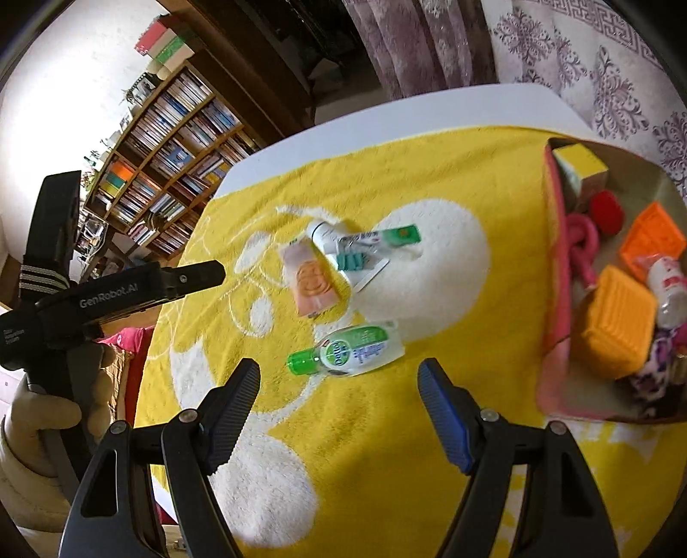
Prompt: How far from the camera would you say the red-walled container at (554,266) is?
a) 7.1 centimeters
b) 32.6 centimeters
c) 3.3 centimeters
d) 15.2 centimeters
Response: d

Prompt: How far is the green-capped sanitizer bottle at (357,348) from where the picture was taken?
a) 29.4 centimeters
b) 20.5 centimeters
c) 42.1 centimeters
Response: b

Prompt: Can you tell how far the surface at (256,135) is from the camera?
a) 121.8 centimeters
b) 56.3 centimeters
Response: a

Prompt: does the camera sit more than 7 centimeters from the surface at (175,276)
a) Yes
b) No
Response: a

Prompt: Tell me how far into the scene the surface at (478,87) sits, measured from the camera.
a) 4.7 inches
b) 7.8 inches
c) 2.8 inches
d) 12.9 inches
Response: d

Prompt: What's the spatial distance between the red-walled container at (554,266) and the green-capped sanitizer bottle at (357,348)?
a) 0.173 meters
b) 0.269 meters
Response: a

